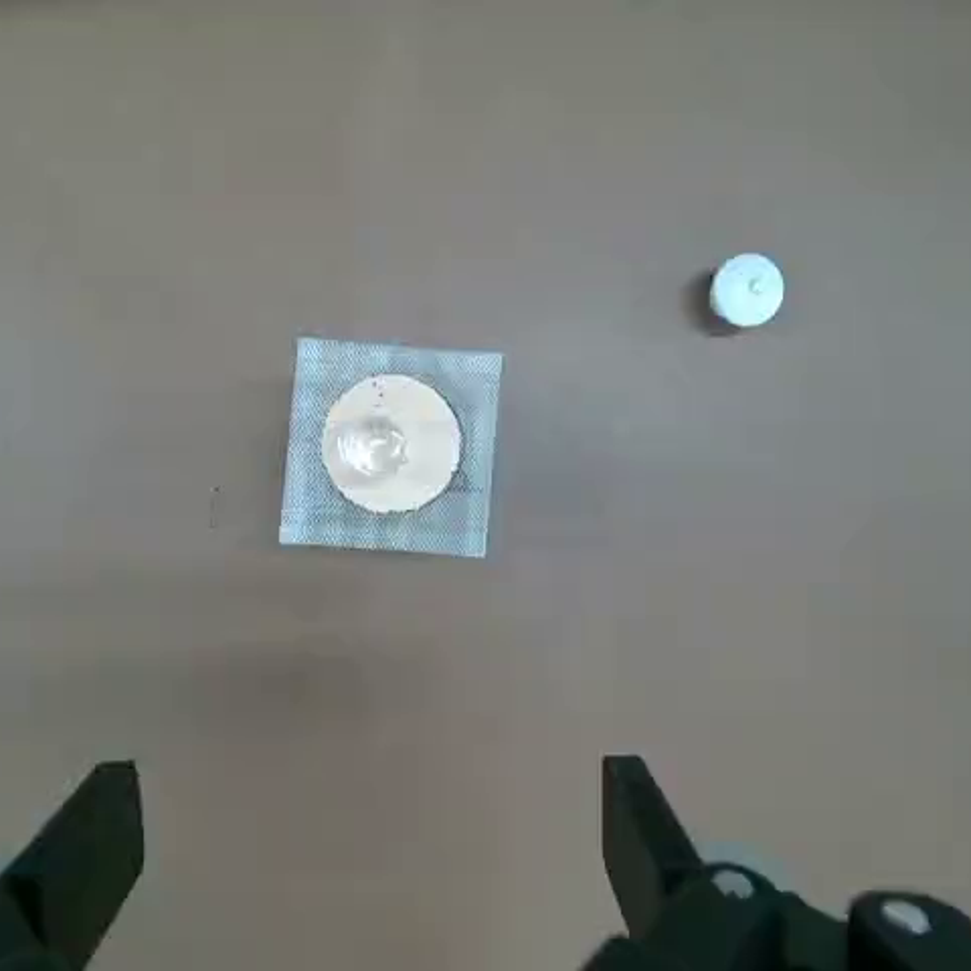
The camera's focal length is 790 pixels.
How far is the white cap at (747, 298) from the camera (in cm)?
56.3
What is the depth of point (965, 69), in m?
0.592
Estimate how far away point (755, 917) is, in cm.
9.0
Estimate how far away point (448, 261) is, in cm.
59.9
